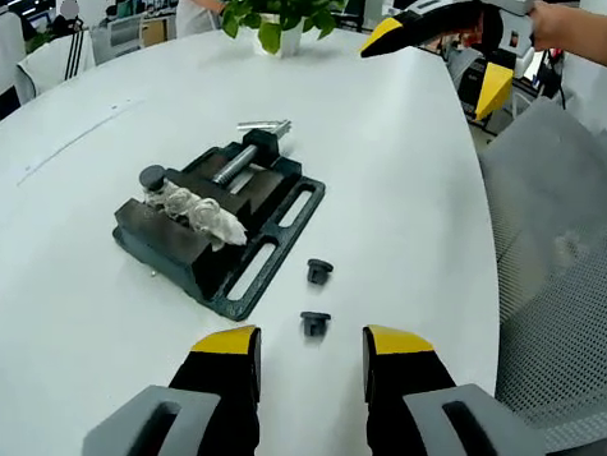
Looking at the spot at pixel (x=368, y=44) and the vise @ (x=221, y=224), the camera sits closer to the vise @ (x=221, y=224).
The spot at pixel (x=335, y=351) has a depth from the camera of 6 in.
From the viewpoint of this photo, the spot at pixel (x=490, y=229) is 10 in away.
The distance from the camera to the spot at pixel (x=279, y=216) is 9 in.
As the crow flies, the vise @ (x=221, y=224) to the spot at pixel (x=368, y=44) is 7 in.
Measured from the camera, the spot at pixel (x=165, y=183) is 7 in away.
The spot at pixel (x=401, y=261) has a depth from the camera of 8 in.
